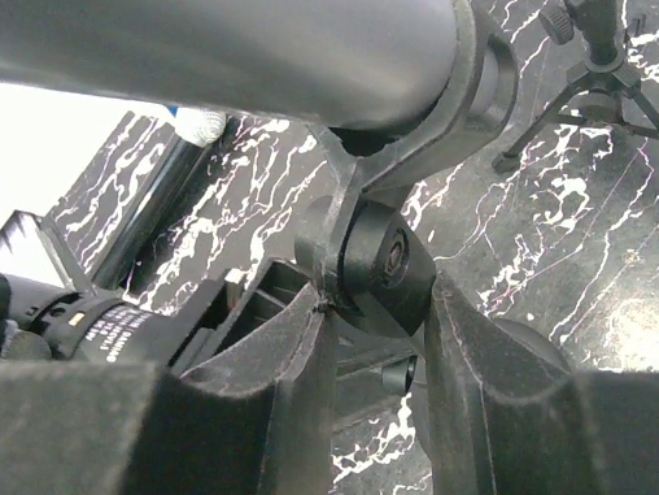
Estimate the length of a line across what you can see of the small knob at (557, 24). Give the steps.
Physical size ≈ 2.0 cm
Opposite edges: (548, 6), (566, 42)
Size in the image = sqrt((566 - 548)^2 + (42 - 6)^2) = 40 px
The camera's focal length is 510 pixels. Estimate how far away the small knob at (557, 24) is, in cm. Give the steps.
Distance from the camera = focal length * physical size / size in the image = 510 * 2.0 / 40 = 25.5 cm
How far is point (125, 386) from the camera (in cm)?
3.3
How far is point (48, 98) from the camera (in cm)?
63.4
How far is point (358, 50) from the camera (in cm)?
7.6
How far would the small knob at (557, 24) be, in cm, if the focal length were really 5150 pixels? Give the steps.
Distance from the camera = focal length * physical size / size in the image = 5150 * 2.0 / 40 = 257.5 cm
